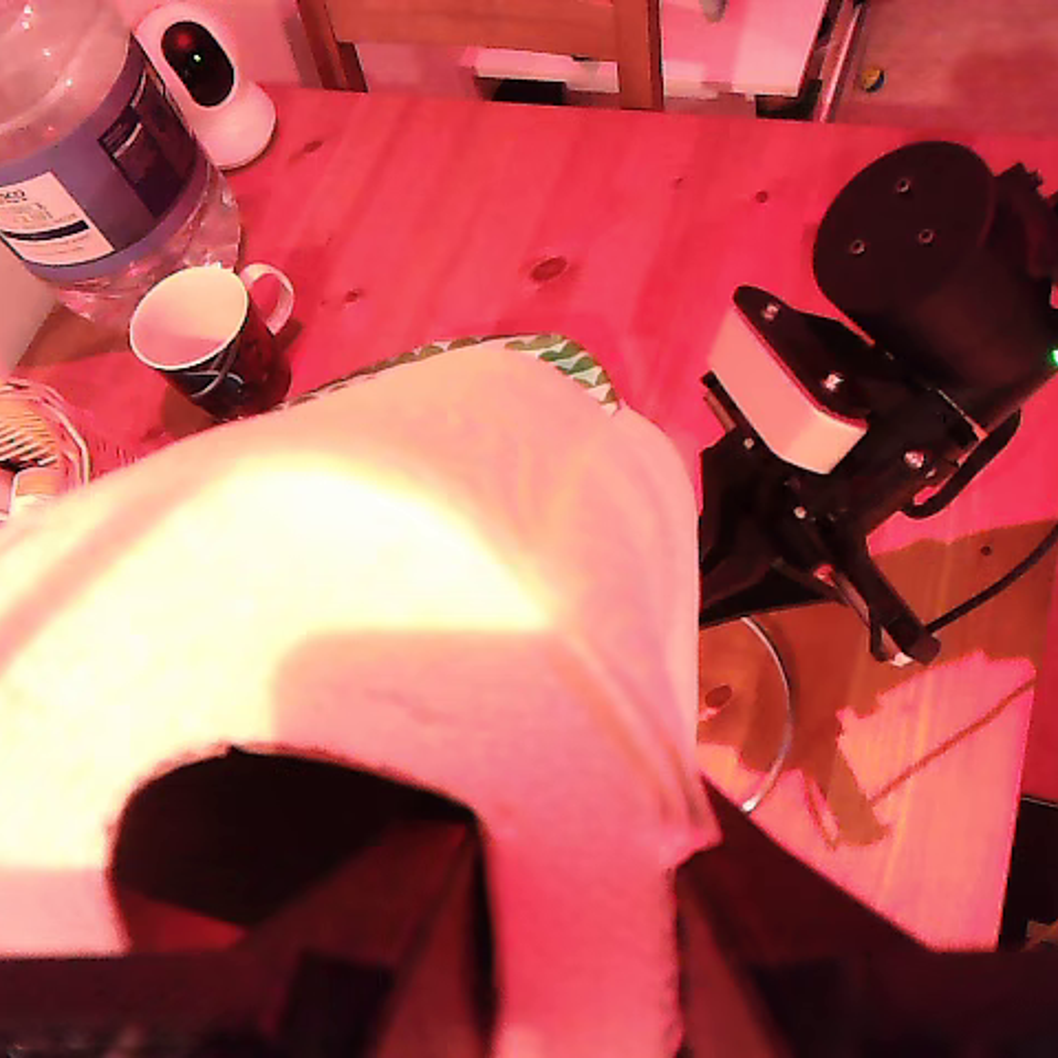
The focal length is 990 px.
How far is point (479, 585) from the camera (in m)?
0.102
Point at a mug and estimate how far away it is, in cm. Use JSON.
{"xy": [201, 331], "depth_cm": 66.6}
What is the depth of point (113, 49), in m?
0.618
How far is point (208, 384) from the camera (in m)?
0.655
